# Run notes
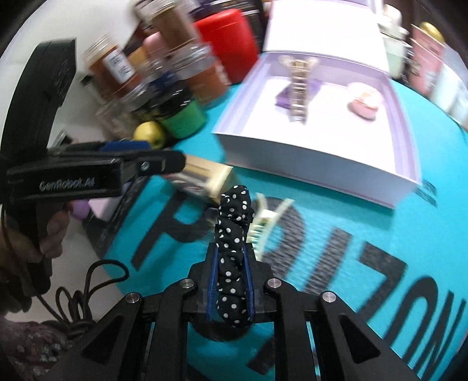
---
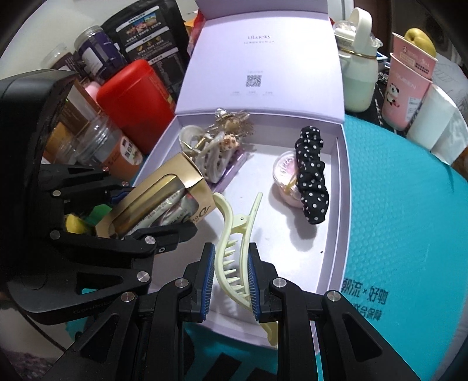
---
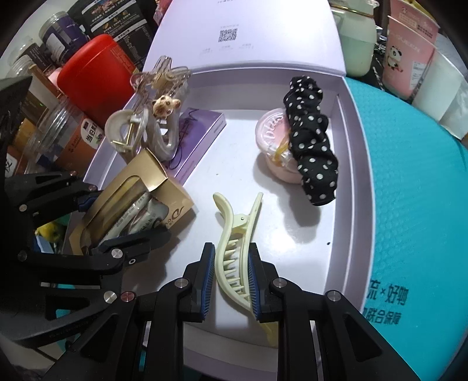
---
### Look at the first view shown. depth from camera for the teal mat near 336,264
15.1 cm

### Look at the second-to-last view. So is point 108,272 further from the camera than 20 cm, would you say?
no

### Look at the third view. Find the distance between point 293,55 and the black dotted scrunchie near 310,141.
9.6 cm

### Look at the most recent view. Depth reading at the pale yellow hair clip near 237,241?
13.0 cm

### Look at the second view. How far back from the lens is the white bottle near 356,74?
16.6 cm

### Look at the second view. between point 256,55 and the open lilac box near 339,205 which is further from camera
point 256,55

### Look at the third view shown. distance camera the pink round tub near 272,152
12.2 cm

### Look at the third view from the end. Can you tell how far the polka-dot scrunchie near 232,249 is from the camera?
11.1 cm

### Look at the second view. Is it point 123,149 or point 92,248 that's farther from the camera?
point 123,149

